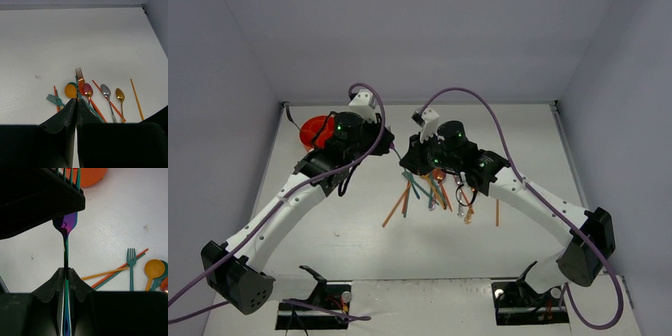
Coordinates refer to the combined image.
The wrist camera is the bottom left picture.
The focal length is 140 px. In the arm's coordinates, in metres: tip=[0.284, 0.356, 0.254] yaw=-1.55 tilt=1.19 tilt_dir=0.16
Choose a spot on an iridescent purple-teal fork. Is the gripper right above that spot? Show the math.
Iridescent purple-teal fork: pixel (66, 223)
Spot straight below the gripper: (65, 270)
Offset right in the image ≈ 0.014 m
Offset up in the image ≈ 0.038 m
Image right, in the arm's axes = (cos(yaw), sin(yaw)) = (cos(-1.55), sin(-1.55)) = (0.021, -1.000)
Image up, in the arm's axes = (-sin(yaw), cos(yaw)) = (1.000, 0.021)
Move = offset right * image right + offset up * image up = 0.014 * (0.021, -1.000) + 0.038 * (1.000, 0.021) = (0.038, -0.013) m
Target = tip + move = (0.284, 0.356) + (0.038, -0.013) = (0.322, 0.343) m
Distance to move = sqrt(0.038^2 + (-0.013)^2) = 0.040 m
Lined up (within 0.02 m)? 0.040 >= 0.02, so no
